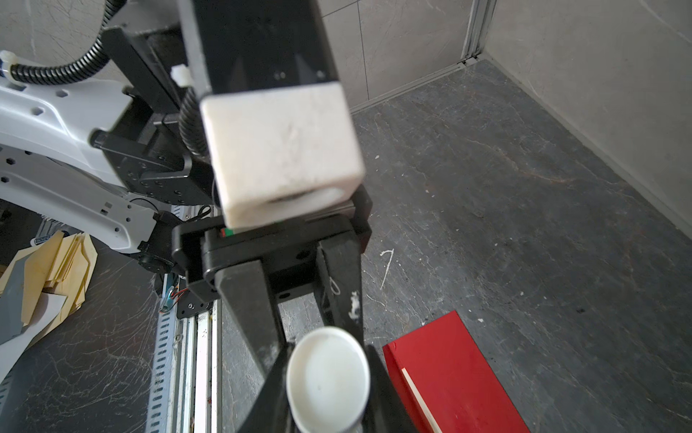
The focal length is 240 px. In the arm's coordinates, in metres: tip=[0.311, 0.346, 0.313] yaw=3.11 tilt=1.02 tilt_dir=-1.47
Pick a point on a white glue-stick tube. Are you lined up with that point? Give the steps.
White glue-stick tube: pixel (327, 379)
Spot straight below the gripper: (328, 355)
Gap right in the picture ≈ 0.006 m
Gap up in the picture ≈ -0.007 m
Picture right, in the arm's axes = (cos(yaw), sin(yaw)) = (cos(3.11), sin(3.11)) = (-1.000, 0.032)
Picture up, in the arm's axes = (-sin(yaw), cos(yaw)) = (-0.032, -1.000)
Move = gap right * picture right + gap up * picture up = 0.006 * (-1.000, 0.032) + (-0.007) * (-0.032, -1.000) = (-0.006, 0.007) m
Target = tip + move = (0.311, 0.346) + (-0.006, 0.007) = (0.305, 0.353) m
Distance to move = sqrt((-0.006)^2 + 0.007^2) = 0.009 m
Lined up (within 0.02 m)? 0.009 < 0.02, so yes
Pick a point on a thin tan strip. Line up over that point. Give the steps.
Thin tan strip: pixel (417, 397)
Spot straight below the gripper: (328, 355)
Gap right in the picture ≈ 0.057 m
Gap up in the picture ≈ -0.035 m
Picture right, in the arm's axes = (cos(yaw), sin(yaw)) = (cos(3.11), sin(3.11)) = (-1.000, 0.032)
Picture up, in the arm's axes = (-sin(yaw), cos(yaw)) = (-0.032, -1.000)
Move = gap right * picture right + gap up * picture up = 0.057 * (-1.000, 0.032) + (-0.035) * (-0.032, -1.000) = (-0.056, 0.037) m
Target = tip + move = (0.311, 0.346) + (-0.056, 0.037) = (0.255, 0.383) m
Distance to move = sqrt((-0.056)^2 + 0.037^2) = 0.067 m
Lined up to begin with (within 0.02 m)? 0.067 >= 0.02, so no
